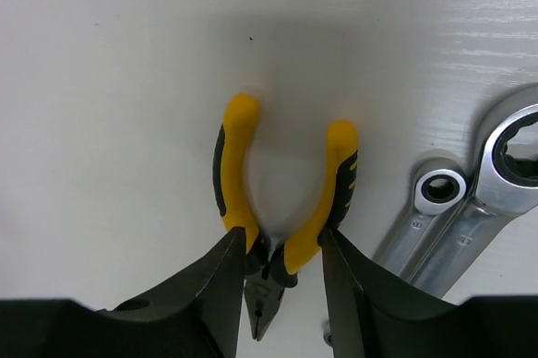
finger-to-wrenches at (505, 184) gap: 8 cm
